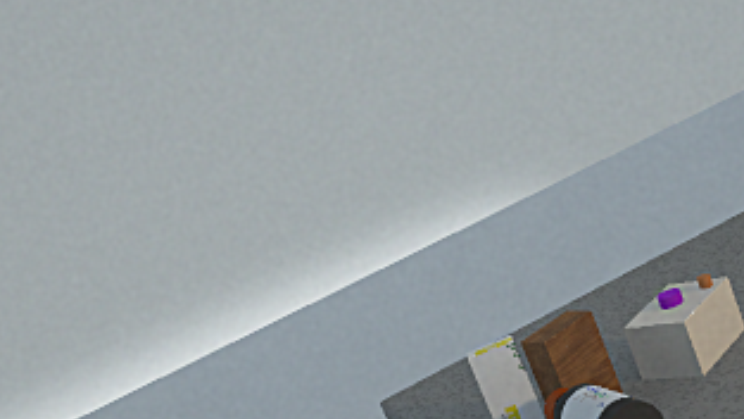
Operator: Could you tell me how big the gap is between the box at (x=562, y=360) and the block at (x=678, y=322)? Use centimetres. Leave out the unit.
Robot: 2
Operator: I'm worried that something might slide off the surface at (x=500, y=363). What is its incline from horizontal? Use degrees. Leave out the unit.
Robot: 89
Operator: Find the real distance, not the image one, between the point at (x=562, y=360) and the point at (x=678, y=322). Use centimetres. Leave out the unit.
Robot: 9
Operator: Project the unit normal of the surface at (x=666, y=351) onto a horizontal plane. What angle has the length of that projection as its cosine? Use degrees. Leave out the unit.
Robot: 0
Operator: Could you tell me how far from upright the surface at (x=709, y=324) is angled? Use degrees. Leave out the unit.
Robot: 0
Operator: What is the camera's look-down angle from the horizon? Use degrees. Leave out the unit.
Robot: 9
